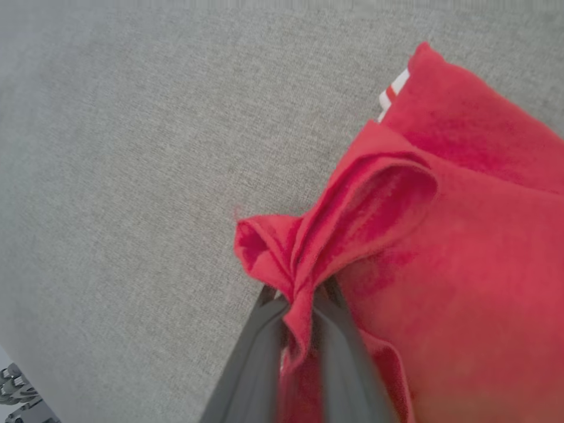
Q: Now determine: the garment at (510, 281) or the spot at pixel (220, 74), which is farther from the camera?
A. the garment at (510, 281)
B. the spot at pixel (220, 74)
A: B. the spot at pixel (220, 74)
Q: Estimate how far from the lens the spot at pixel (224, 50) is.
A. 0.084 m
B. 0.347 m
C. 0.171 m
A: C. 0.171 m
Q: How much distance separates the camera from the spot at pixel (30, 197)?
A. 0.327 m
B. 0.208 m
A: B. 0.208 m
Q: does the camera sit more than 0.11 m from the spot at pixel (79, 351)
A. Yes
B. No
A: A. Yes
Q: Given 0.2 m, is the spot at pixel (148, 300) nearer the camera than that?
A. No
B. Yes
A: B. Yes
